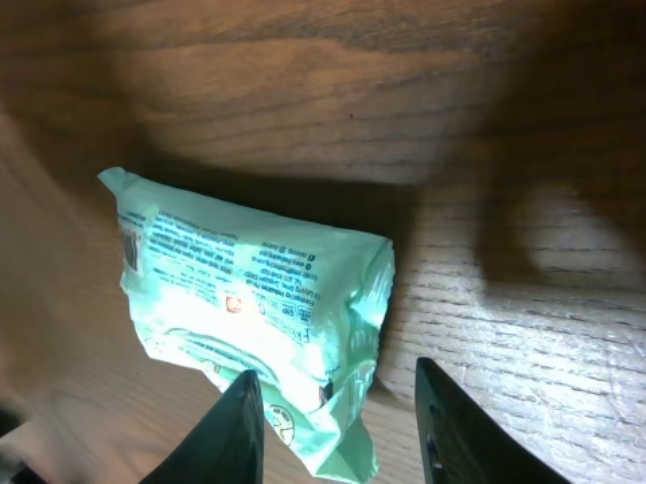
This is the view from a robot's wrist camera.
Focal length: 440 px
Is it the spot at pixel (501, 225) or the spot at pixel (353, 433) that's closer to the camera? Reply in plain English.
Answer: Of the spot at pixel (501, 225) and the spot at pixel (353, 433), the shallower in depth is the spot at pixel (501, 225).
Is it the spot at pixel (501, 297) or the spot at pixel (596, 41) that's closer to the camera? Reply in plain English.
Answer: Of the spot at pixel (501, 297) and the spot at pixel (596, 41), the shallower in depth is the spot at pixel (596, 41).
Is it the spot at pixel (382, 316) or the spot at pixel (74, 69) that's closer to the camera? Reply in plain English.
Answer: Of the spot at pixel (382, 316) and the spot at pixel (74, 69), the shallower in depth is the spot at pixel (382, 316).
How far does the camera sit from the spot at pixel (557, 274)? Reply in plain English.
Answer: In camera coordinates, the spot at pixel (557, 274) has a depth of 0.095 m.
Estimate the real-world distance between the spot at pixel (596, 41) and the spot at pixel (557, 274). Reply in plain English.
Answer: distance from the spot at pixel (596, 41) to the spot at pixel (557, 274) is roughly 0.047 m
